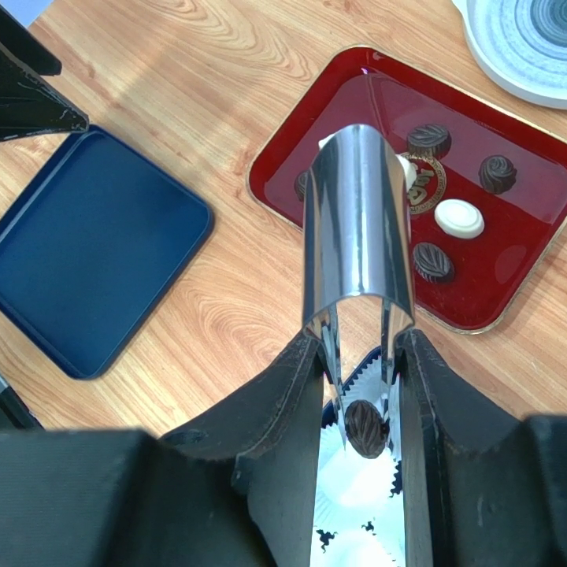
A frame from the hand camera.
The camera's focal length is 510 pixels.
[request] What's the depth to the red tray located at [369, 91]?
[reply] ~441 mm.
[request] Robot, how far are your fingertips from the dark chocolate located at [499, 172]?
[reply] ~279 mm.
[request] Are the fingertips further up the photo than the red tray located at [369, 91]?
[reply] No.
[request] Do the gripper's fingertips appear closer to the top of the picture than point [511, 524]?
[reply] Yes.
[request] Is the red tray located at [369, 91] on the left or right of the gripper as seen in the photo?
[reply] Right.
